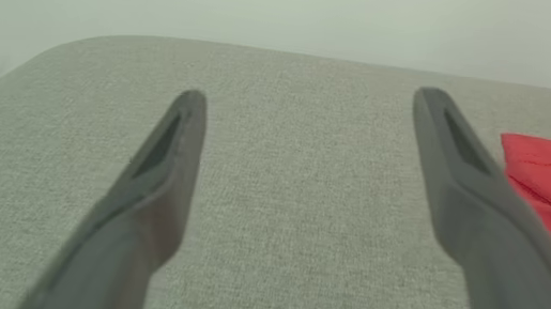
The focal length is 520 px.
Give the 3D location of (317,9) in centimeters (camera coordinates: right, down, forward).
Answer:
(5.4, -18.8, 64.4)

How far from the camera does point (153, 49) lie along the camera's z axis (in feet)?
1.656

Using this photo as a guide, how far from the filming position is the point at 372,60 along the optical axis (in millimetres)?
670

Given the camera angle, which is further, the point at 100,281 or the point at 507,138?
the point at 507,138

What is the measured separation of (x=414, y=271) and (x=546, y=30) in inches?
19.08

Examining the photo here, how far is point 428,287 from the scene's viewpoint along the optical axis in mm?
265

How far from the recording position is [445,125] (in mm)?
96

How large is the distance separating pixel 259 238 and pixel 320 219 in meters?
0.037

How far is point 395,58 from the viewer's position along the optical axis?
26.03 inches

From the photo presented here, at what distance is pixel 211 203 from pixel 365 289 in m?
0.100

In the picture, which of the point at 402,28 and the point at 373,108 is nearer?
the point at 373,108

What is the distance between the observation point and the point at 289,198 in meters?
0.313

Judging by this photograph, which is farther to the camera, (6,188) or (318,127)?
(318,127)

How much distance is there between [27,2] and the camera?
0.700 meters

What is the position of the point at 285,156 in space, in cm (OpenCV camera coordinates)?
(0.7, 0.1, 34.6)

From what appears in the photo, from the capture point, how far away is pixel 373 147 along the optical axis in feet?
1.177

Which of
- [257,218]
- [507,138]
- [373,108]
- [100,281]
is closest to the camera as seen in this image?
[100,281]

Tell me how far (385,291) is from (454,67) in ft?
1.541

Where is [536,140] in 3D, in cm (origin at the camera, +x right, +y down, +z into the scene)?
(18.2, -1.0, 34.9)

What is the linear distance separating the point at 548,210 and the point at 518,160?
0.140ft

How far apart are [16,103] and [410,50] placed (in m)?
0.461

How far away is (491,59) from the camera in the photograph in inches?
25.35

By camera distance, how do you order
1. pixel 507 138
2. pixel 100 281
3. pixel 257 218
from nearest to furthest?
pixel 100 281
pixel 257 218
pixel 507 138
